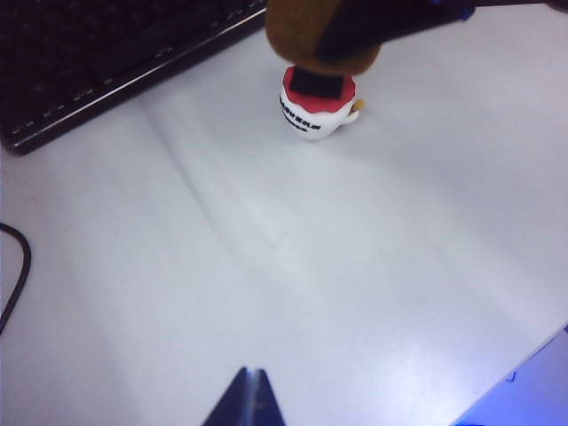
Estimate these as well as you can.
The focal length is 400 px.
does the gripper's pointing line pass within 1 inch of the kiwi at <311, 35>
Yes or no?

No.

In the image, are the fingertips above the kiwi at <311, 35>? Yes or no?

No.

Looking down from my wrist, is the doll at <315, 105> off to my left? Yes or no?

No.

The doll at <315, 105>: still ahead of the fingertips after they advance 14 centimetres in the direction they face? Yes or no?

Yes.

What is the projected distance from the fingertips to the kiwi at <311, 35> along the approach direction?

Roughly 17.7 centimetres ahead of the tips.

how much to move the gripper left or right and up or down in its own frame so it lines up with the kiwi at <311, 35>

Shift 1.9 centimetres right and 5.7 centimetres up.

